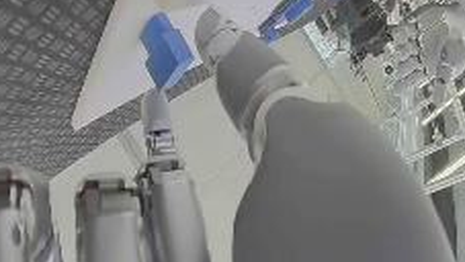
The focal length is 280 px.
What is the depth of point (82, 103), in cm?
15.6
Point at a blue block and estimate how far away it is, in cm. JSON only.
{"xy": [168, 58], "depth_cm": 12.7}
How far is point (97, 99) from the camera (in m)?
0.168
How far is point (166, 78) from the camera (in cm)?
12.9
